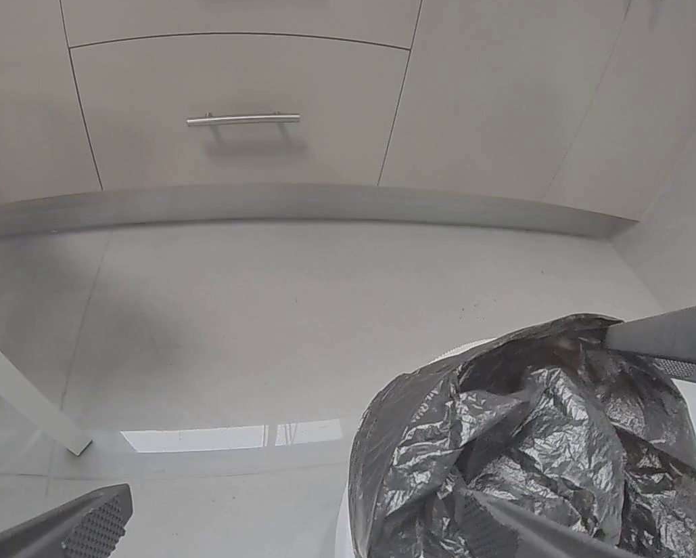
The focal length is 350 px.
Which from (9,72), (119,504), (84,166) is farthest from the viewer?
(84,166)

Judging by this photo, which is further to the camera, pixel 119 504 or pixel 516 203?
pixel 516 203

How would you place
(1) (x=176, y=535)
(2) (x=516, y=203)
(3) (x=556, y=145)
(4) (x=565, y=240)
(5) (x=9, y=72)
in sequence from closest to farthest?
(1) (x=176, y=535)
(5) (x=9, y=72)
(3) (x=556, y=145)
(2) (x=516, y=203)
(4) (x=565, y=240)

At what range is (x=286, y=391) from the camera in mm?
421

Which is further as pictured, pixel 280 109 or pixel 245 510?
pixel 280 109

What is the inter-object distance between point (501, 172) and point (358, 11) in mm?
398

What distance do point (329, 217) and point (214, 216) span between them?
9.00 inches

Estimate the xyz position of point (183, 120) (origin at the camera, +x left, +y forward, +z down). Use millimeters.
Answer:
(227, 452, -235)

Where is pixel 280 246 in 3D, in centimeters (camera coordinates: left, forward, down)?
(12.0, 62.5, -5.9)

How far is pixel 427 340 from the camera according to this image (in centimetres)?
53.3

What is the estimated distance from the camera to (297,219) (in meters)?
0.699

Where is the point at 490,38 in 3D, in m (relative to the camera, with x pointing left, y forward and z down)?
(-0.223, 0.470, -0.361)

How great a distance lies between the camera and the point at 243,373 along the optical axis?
1.396ft

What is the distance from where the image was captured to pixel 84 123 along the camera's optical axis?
0.399m

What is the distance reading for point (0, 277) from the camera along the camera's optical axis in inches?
17.26

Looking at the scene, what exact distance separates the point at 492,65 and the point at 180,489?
0.714m

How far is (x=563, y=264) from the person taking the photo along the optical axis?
803 mm

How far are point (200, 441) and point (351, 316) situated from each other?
11.20 inches

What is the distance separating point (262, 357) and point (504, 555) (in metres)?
0.415

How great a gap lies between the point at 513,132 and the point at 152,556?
80.5cm

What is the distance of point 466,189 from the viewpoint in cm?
67.5

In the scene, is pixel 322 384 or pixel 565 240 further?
pixel 565 240

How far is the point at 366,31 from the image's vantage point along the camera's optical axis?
17.08 inches
